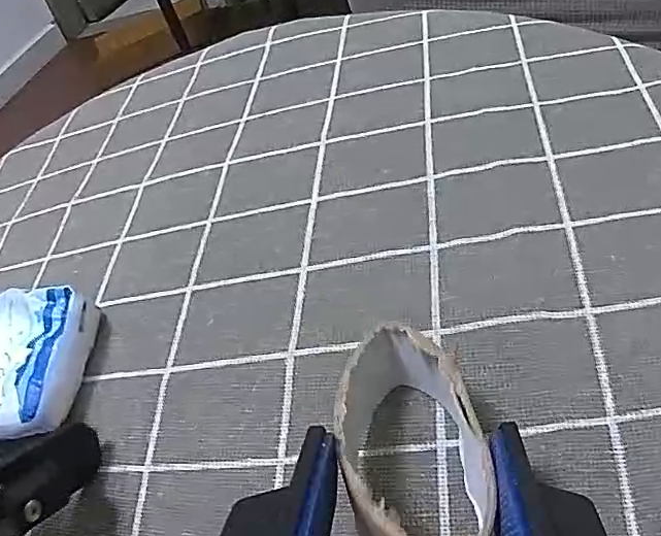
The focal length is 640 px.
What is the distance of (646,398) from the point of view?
0.132 meters

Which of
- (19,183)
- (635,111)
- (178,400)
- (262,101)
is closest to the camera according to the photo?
(178,400)

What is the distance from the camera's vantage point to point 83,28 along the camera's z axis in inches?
89.49

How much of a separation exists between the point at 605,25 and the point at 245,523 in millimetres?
959

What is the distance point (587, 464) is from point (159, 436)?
11.4 centimetres

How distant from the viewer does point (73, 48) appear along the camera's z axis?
7.116 ft

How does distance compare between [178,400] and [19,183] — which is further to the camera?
[19,183]

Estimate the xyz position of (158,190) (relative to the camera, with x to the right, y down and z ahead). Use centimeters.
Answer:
(-7.2, -3.2, 25.6)

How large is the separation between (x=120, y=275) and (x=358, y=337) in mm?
103

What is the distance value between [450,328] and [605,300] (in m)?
0.042

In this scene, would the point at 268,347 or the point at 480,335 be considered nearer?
the point at 480,335

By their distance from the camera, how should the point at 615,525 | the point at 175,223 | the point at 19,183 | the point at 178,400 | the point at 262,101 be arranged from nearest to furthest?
the point at 615,525, the point at 178,400, the point at 175,223, the point at 262,101, the point at 19,183

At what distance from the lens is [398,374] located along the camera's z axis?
0.515 feet

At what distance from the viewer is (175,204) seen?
24.5cm

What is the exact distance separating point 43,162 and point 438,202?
0.226 meters

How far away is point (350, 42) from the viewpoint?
291 mm

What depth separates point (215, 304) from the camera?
199mm

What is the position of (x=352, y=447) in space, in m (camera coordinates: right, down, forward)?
(0.004, 0.041, 0.142)

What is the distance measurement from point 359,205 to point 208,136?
9.6cm

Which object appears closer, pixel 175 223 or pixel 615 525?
pixel 615 525

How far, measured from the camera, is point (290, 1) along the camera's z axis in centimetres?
125.2

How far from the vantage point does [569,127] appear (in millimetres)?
203

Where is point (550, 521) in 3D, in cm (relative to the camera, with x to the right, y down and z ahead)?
(3.2, 3.8, 8.5)
